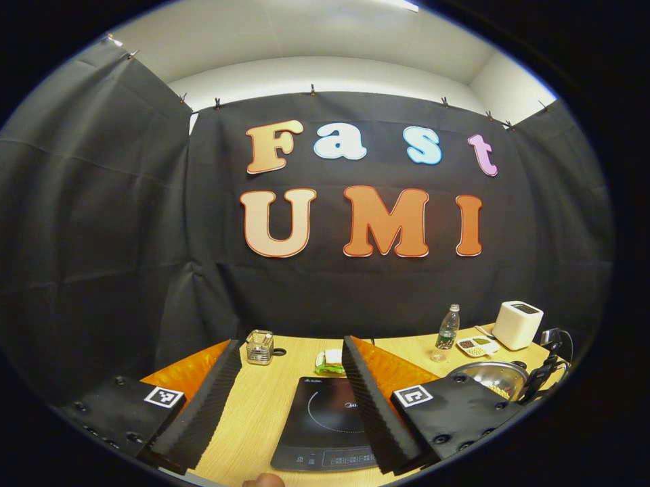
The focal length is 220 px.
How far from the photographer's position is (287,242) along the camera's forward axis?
0.811 metres

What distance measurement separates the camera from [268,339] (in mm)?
615

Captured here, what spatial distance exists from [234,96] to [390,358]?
142.4 cm

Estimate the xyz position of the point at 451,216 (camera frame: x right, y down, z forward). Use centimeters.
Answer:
(51.6, -12.1, 76.6)

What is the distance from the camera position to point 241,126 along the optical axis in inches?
32.77

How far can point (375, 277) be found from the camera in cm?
79.5

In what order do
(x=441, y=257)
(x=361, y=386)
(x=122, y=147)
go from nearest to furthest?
(x=361, y=386) → (x=122, y=147) → (x=441, y=257)

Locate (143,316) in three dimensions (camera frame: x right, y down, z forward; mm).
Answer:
(-598, 286, 502)

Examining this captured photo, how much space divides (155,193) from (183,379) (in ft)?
2.755

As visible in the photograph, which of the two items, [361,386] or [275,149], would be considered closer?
[361,386]

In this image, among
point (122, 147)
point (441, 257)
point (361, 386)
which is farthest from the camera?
point (441, 257)

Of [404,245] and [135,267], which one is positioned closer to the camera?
[135,267]

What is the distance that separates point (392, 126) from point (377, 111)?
0.360 ft

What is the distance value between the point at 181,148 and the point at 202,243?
0.545m

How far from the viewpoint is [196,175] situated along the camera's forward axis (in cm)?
81.5

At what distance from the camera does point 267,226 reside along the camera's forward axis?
32.10 inches

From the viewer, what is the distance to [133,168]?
49.4cm

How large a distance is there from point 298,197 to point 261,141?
36.2cm

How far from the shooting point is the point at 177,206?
0.749 metres

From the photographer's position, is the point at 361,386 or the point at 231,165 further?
the point at 231,165

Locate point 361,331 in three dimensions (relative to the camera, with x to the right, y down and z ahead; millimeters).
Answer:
(161, 406, 816)

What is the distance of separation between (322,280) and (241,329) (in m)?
0.457

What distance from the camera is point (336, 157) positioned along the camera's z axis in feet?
2.633
